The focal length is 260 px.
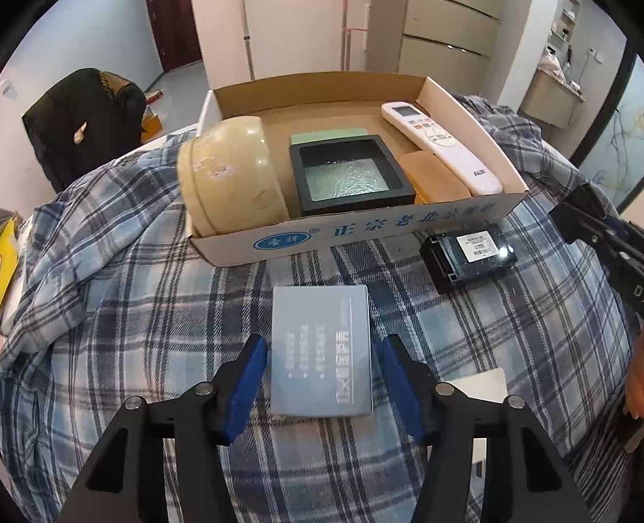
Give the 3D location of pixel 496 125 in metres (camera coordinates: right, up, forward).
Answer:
(0.235, 0.188, 0.249)

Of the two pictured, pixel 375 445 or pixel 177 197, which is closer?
pixel 375 445

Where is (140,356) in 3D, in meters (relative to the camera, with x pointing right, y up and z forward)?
(-0.116, -0.058, 0.123)

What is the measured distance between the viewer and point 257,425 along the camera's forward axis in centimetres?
11.1

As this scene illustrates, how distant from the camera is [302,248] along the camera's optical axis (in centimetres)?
15.4

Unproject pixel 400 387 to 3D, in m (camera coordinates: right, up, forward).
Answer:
(0.029, -0.047, 0.083)

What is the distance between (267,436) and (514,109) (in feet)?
6.647

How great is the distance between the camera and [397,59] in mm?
868

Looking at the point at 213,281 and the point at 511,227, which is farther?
the point at 511,227

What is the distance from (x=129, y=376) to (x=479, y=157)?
1.084 ft

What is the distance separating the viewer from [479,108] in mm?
278

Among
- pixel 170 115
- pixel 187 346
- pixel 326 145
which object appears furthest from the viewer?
pixel 170 115

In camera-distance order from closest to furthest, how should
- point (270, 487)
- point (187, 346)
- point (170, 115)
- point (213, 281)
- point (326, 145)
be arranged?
1. point (270, 487)
2. point (187, 346)
3. point (213, 281)
4. point (326, 145)
5. point (170, 115)

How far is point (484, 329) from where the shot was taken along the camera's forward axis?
13.7 centimetres

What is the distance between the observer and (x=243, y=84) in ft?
0.657

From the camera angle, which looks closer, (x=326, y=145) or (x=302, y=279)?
(x=302, y=279)

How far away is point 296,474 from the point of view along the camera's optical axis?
9.7cm

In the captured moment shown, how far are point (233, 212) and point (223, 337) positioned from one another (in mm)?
71

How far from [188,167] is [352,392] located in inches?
5.09

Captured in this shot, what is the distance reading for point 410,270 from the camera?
157mm

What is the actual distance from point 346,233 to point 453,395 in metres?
0.106

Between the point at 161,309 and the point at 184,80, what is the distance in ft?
11.342

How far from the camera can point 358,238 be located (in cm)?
16.1
